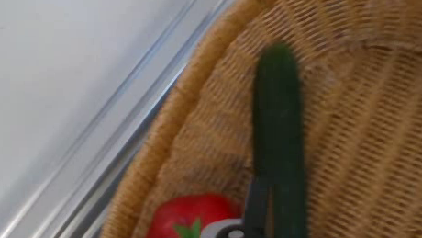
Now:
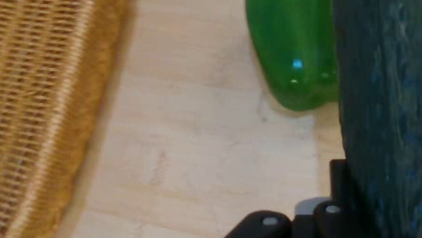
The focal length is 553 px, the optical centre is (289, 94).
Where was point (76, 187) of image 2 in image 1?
out of view
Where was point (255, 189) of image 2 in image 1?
out of view
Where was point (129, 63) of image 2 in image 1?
out of view
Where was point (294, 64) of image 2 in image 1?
out of view
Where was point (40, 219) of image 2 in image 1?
out of view
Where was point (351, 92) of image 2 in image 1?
out of view
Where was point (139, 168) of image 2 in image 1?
out of view
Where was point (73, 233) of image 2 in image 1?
out of view
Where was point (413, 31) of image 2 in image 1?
out of view
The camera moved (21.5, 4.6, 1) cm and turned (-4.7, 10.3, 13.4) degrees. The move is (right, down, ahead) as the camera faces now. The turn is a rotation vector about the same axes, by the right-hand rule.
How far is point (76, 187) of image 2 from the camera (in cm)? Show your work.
Same point in image 1: out of view, so can't triangulate
Depth by eye ≈ 37.0 cm
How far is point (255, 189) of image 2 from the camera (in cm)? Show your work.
Same point in image 1: out of view, so can't triangulate
Depth by eye ≈ 34.2 cm
